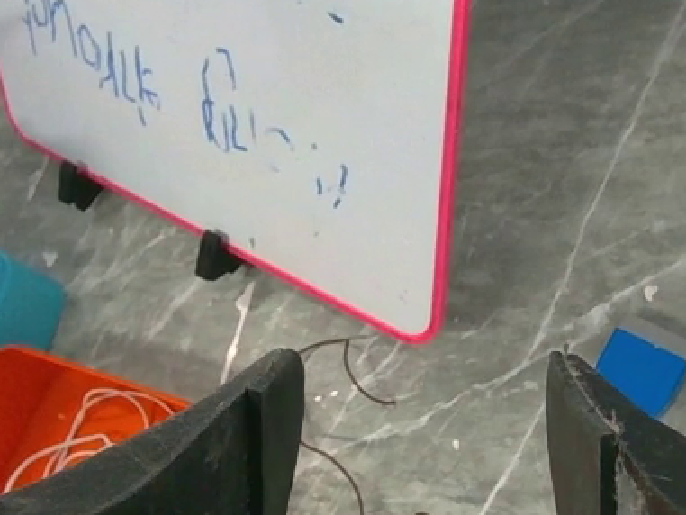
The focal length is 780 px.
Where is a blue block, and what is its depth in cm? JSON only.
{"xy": [649, 355], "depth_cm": 41.5}
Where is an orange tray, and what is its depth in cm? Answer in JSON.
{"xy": [27, 391], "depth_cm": 52.0}
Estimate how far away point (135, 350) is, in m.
0.53
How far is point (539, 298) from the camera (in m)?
0.47
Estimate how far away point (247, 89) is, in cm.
42.7
